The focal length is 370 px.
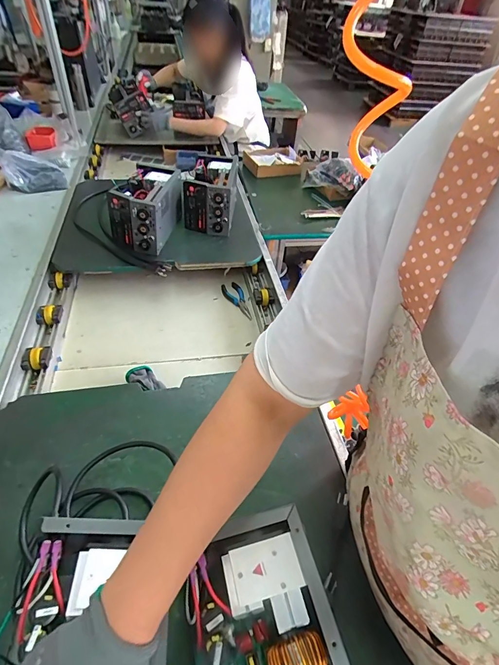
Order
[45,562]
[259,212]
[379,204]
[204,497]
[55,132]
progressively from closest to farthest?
[379,204], [204,497], [45,562], [259,212], [55,132]

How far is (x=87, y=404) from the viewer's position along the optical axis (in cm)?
69.6

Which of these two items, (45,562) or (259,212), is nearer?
(45,562)

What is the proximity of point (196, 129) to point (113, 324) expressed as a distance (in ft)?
4.470

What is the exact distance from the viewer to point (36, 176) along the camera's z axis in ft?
4.289

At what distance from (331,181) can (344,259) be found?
128.8cm

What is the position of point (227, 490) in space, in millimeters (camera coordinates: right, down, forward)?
(-20, 144, 336)

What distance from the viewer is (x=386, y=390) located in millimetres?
277

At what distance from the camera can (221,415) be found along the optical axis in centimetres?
35.2

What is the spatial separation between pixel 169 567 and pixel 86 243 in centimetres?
95.5

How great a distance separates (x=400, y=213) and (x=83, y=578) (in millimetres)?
432

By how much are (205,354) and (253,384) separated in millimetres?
572

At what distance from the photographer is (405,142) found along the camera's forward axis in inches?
9.44

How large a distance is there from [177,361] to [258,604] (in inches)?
23.11

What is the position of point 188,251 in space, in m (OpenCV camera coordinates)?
(-0.181, -0.242, 1.103)

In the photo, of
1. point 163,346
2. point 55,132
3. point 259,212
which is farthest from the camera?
point 55,132

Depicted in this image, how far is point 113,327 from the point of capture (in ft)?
3.129

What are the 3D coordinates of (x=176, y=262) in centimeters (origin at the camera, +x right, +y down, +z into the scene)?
(-20.7, -20.0, 105.0)

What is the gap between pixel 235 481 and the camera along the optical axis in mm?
339

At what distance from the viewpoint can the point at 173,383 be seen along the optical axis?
0.894 meters

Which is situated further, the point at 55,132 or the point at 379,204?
the point at 55,132

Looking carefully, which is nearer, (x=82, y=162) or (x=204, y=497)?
(x=204, y=497)

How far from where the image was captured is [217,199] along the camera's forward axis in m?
1.113
